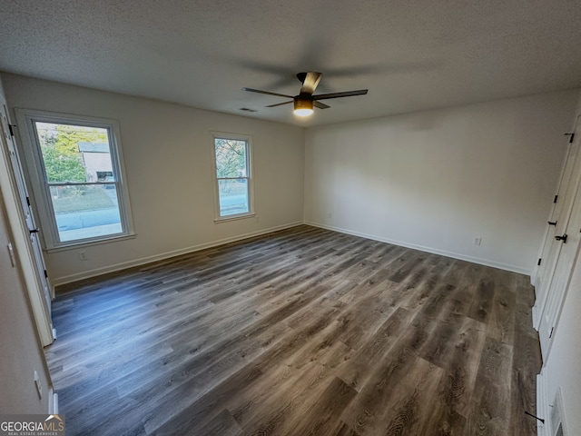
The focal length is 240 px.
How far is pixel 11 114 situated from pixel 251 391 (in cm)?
380

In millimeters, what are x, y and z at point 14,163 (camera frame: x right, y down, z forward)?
(-2678, -532, 2307)

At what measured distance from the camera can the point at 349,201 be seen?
5500mm

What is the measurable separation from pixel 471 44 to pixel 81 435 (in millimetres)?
3844

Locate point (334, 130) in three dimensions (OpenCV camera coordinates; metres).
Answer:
(1.01, -2.01, 5.45)

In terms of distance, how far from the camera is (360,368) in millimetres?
1895

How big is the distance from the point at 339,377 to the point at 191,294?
1.98 meters

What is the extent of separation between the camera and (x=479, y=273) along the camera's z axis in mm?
3541

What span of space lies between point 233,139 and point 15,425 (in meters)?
4.49

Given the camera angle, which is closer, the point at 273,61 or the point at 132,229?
the point at 273,61

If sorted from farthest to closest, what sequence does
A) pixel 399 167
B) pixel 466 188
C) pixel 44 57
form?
pixel 399 167 → pixel 466 188 → pixel 44 57

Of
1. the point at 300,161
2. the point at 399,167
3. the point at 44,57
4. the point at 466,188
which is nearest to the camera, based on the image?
the point at 44,57

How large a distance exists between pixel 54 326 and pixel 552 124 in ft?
20.5

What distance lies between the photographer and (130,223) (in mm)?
3666

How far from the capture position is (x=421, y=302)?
2.81 meters

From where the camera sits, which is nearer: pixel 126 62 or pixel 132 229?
pixel 126 62

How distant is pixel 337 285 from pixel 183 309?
6.21 feet

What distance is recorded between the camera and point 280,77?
8.86 ft

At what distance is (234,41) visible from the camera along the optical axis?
196 cm

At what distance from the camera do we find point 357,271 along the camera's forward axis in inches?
143

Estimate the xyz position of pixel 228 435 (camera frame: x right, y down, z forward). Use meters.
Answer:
(-0.37, 1.29, 1.41)

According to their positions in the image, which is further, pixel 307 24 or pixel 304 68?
pixel 304 68

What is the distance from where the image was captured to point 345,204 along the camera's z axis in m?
5.58
